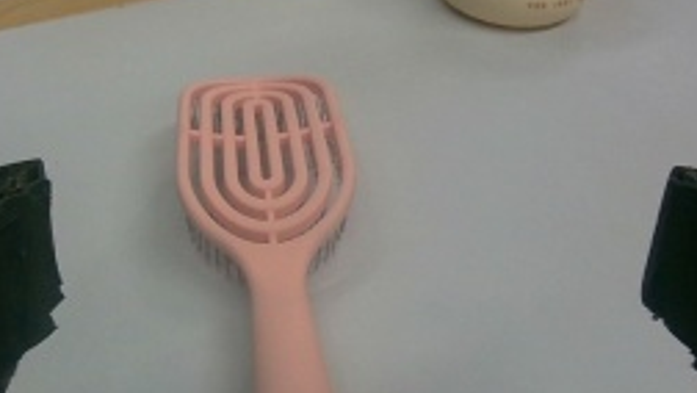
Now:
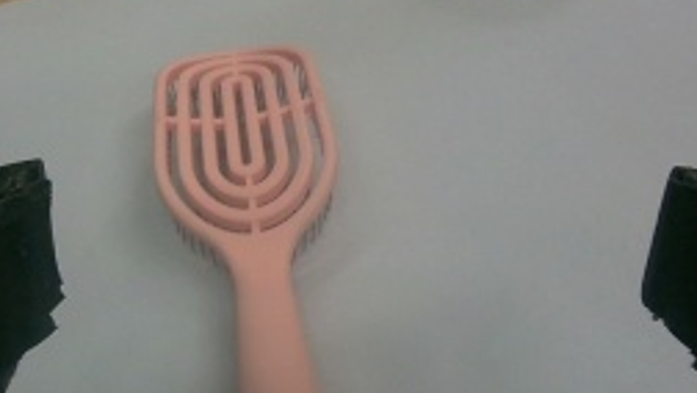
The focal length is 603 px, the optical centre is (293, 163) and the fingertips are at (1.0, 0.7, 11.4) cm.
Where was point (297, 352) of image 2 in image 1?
[312, 358]
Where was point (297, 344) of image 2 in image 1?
[311, 351]
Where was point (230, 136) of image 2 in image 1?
[251, 153]
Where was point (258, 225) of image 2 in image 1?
[276, 236]
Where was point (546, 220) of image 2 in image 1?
[550, 247]
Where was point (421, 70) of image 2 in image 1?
[431, 111]
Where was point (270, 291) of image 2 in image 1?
[286, 298]
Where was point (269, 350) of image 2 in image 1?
[284, 354]
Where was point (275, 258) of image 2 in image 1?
[291, 268]
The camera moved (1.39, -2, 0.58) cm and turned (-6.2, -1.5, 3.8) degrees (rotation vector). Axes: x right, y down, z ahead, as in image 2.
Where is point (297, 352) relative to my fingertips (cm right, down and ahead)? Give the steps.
In image 1: (312, 358)
Lens distortion: small
Corrected for the turn = (312, 358) rotated by (6.2, 1.5, -3.8) degrees = (337, 286)
Disparity in y = 286 - 352 = -66 px
Pixels from centre = 286 - 163 = 123 px
Depth = (focal length · move down - pixels from centre · move ahead) / disparity = (603 · (-2) - 123 · 0.58) / (-66) = (-1206 - 71.34) / (-66) = -1277.34 / (-66) = 19.4 cm
Right of the camera = (x - centre x) · depth / focal length = (297 - 293) · 19.4 / 603 = 0.1 cm
Down from the camera = (y - centre y) · depth / focal length = (352 - 163) · 19.4 / 603 = 6.1 cm
From the fingertips = (right, down, depth) - fingertips = (0.1, 6.1, 19.4) - (1.0, 0.7, 11.4) = (-0.9, 5.4, 8.0) cm
Between the fingers? no
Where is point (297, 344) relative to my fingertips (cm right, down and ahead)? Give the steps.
In image 1: (311, 351)
Lens distortion: small
Corrected for the turn = (311, 351) rotated by (6.2, 1.5, -3.8) degrees = (336, 280)
Disparity in y = 280 - 344 = -64 px
Pixels from centre = 280 - 163 = 117 px
Depth = (focal length · move down - pixels from centre · move ahead) / disparity = (603 · (-2) - 117 · 0.58) / (-64) = (-1206 - 67.86) / (-64) = -1273.86 / (-64) = 19.9 cm
Right of the camera = (x - centre x) · depth / focal length = (297 - 293) · 19.9 / 603 = 0.1 cm
Down from the camera = (y - centre y) · depth / focal length = (344 - 163) · 19.9 / 603 = 6.0 cm
From the fingertips = (right, down, depth) - fingertips = (0.1, 6.0, 19.9) - (1.0, 0.7, 11.4) = (-0.9, 5.3, 8.5) cm
Between the fingers? no
